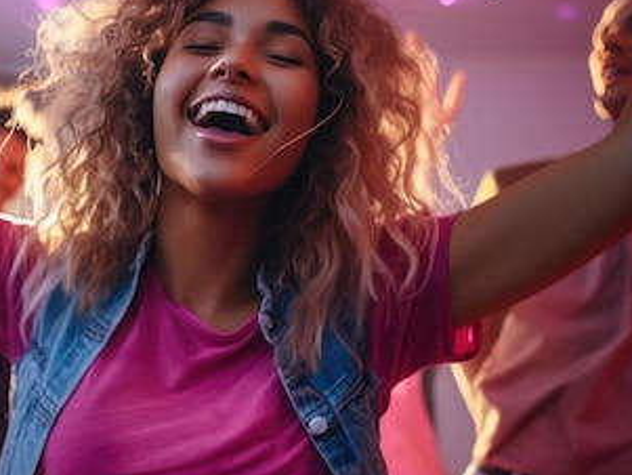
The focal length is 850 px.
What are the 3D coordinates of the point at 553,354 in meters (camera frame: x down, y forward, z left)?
(0.21, 1.64, -0.43)

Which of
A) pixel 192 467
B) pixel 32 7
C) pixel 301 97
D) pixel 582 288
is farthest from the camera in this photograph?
pixel 32 7

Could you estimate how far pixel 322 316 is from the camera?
84cm

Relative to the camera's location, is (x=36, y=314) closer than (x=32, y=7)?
Yes

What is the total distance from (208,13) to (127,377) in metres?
0.43

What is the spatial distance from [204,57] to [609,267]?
103cm

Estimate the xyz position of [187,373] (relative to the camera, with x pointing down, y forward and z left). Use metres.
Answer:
(0.13, 0.80, 0.12)

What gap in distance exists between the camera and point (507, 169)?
181 centimetres

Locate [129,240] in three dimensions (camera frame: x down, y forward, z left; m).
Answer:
(0.00, 0.91, 0.20)

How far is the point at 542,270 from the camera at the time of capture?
2.46 feet

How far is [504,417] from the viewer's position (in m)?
1.61

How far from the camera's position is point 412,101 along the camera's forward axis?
3.46 ft

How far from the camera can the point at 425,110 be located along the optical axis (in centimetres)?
108

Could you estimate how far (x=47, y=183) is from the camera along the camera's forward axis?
39.4 inches

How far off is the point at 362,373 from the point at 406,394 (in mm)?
1347

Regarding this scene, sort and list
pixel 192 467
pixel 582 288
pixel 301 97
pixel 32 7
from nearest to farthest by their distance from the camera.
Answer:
pixel 192 467, pixel 301 97, pixel 582 288, pixel 32 7

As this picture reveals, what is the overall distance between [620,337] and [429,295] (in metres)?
0.91

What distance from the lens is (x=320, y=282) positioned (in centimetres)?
87

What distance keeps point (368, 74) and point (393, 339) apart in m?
0.34

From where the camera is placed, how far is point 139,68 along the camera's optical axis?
1028 millimetres

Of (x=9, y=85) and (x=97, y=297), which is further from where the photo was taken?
(x=9, y=85)

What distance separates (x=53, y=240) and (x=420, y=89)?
49cm

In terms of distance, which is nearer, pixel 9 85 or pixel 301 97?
pixel 301 97
